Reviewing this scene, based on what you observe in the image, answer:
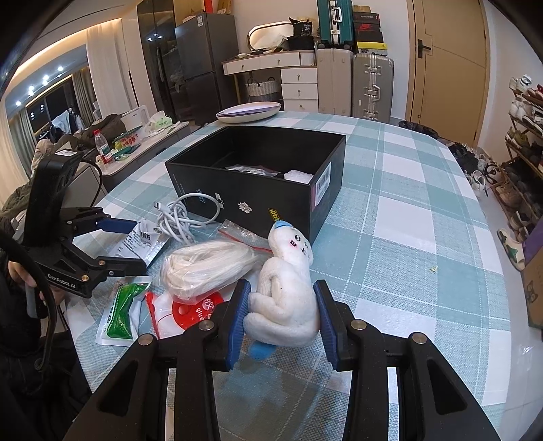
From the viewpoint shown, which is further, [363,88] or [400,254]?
[363,88]

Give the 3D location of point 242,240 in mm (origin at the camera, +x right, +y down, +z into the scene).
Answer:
(-40, 5, 212)

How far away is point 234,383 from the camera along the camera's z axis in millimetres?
117

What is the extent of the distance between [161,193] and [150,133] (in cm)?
107.0

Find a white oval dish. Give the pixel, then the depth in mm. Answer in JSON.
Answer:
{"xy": [249, 110], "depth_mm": 462}

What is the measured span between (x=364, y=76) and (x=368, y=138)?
4.740 feet

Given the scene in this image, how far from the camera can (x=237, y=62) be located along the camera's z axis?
1.504 m

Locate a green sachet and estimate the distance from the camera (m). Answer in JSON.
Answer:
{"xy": [124, 309], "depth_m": 0.142}

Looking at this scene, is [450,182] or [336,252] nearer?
[336,252]

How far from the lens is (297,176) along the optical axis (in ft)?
0.797

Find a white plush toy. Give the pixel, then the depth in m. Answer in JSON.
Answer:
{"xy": [288, 282], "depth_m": 0.105}

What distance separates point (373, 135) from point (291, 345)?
463mm

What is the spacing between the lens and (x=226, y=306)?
9.5 cm

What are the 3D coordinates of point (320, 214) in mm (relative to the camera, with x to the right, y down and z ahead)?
(36, -20, 194)

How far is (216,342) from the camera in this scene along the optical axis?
0.072 metres

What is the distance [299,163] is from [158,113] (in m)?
1.263

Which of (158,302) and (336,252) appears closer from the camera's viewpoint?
(158,302)

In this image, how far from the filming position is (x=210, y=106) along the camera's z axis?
76.91 inches

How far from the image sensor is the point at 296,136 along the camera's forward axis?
9.29 inches

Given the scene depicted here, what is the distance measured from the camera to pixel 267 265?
11.6 cm

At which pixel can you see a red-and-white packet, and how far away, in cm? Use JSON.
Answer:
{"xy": [183, 312], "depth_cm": 13.6}

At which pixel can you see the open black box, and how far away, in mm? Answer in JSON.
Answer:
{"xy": [258, 190], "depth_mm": 168}

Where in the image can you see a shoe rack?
(523, 152)
